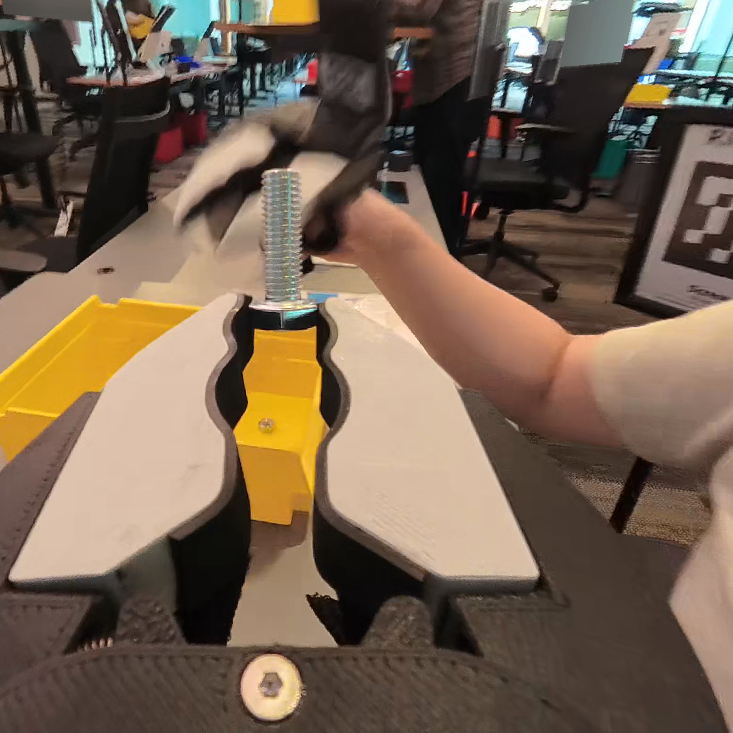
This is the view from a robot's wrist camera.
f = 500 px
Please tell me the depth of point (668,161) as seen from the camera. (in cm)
around 78.5 cm

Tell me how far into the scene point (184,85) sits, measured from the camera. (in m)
around 4.376 m

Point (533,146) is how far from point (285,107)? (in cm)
around 380.0 cm

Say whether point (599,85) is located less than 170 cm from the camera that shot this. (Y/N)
N

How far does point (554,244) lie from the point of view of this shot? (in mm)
around 3272 mm

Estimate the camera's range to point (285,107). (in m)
around 0.322 m

